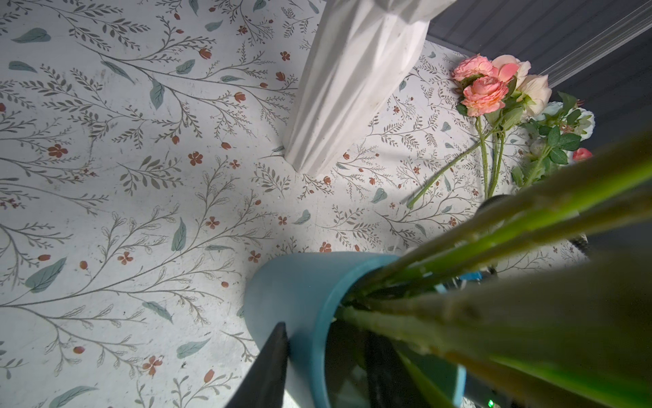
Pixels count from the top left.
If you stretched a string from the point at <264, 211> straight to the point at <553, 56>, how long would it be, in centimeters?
About 85.4 cm, straight-line.
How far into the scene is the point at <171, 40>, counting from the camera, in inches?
It's roughly 12.3 in from the lens.
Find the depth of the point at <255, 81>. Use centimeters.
Somewhere near 34.0 cm.
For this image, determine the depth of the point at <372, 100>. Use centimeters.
Close to 18.7 cm.
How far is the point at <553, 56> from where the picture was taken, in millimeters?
That's 616 mm.
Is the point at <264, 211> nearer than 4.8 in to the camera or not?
No.
